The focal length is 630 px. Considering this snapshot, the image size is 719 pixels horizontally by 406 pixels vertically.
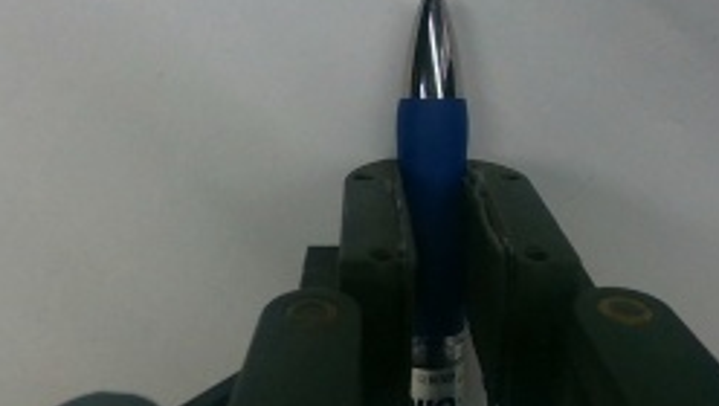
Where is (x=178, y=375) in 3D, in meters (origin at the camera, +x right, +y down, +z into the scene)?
(-0.035, 0.033, 0.123)

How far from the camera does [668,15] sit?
100 millimetres

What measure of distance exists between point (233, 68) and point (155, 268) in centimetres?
4.0

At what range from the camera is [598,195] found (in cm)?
10.7

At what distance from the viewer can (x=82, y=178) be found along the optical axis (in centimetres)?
11.7

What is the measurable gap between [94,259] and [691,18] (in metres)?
0.114

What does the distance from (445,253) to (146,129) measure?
59 mm

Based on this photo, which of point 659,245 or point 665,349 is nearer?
point 665,349

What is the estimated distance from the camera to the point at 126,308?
4.81 inches

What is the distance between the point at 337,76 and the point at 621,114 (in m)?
0.048

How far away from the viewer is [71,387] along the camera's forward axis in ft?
0.420

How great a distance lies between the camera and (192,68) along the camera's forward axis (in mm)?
110

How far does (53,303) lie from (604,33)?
112mm

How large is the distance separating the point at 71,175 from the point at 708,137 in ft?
0.370

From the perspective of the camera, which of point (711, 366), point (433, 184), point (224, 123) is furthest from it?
point (224, 123)

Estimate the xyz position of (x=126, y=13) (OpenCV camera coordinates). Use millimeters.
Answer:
(-41, -33, 110)

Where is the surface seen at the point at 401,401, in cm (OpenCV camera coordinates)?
(0.5, 2.4, 7.7)

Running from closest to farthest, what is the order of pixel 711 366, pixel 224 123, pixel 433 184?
1. pixel 711 366
2. pixel 433 184
3. pixel 224 123

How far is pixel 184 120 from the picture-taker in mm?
113

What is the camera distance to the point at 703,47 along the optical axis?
0.100 metres

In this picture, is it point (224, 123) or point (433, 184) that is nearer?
point (433, 184)

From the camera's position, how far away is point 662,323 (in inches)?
2.62

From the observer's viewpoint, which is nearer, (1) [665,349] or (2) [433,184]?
(1) [665,349]
